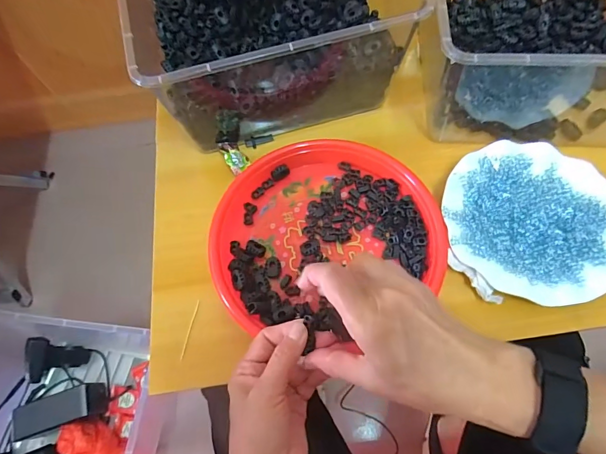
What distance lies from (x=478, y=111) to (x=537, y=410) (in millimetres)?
354

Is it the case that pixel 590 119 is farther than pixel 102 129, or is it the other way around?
pixel 102 129

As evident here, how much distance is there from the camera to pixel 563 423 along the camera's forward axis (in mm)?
215

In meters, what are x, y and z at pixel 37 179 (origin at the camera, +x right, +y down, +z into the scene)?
(-0.736, -0.132, 1.055)

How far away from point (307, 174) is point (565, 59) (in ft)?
0.881

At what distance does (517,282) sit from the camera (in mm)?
374

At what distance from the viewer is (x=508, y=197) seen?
40.9cm

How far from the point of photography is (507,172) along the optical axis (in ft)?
1.386

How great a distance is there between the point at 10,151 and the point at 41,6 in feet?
2.208

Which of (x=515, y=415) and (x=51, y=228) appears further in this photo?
(x=51, y=228)

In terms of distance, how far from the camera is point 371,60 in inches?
17.19

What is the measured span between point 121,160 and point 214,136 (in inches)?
31.72

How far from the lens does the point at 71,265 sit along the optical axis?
1.025 metres

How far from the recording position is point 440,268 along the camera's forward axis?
15.00 inches

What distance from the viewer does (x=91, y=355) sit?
0.670 metres

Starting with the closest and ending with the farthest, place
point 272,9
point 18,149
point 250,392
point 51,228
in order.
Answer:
point 250,392 → point 272,9 → point 51,228 → point 18,149

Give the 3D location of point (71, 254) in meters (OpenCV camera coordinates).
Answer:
(-0.632, 0.076, 1.038)

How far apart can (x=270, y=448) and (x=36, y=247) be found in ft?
3.418

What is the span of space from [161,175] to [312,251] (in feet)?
0.717

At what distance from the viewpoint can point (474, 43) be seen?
1.695 feet

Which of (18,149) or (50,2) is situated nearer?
(50,2)

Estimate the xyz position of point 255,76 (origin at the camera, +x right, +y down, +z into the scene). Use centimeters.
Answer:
(-6.2, -19.6, 49.7)

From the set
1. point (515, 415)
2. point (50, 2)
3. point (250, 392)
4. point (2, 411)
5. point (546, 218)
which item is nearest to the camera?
point (515, 415)
